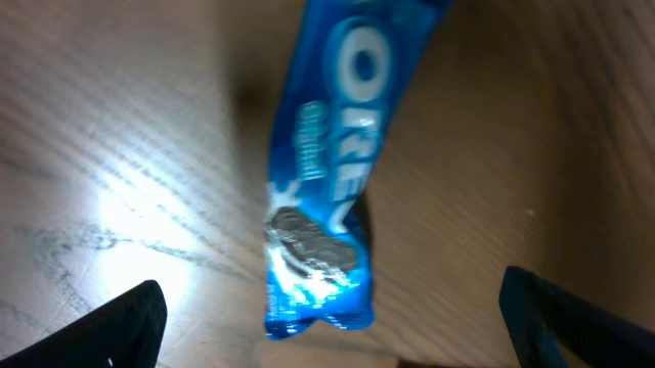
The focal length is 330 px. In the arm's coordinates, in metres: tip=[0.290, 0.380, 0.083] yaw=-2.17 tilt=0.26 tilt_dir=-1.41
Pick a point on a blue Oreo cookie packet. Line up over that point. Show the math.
Blue Oreo cookie packet: at (319, 194)
Going straight down, the gripper lands at: (298, 221)
Error right in the image ≈ 0.009 m
Error up in the image ≈ 0.015 m
Image right, in the arm's axes = (cos(yaw), sin(yaw)) = (cos(-2.17), sin(-2.17)) = (-0.564, -0.826)
Image up, in the arm's axes = (-sin(yaw), cos(yaw)) = (0.826, -0.564)
Move = error right × image right + error up × image up = 0.009 × (-0.564, -0.826) + 0.015 × (0.826, -0.564) = (0.007, -0.016) m
New position = tip + move = (0.290, 0.380) + (0.007, -0.016) = (0.297, 0.364) m
Length of the move = √(0.007² + (-0.016)²) = 0.017 m
Lined up to begin with (within 0.02 m)? 0.017 < 0.02, so yes
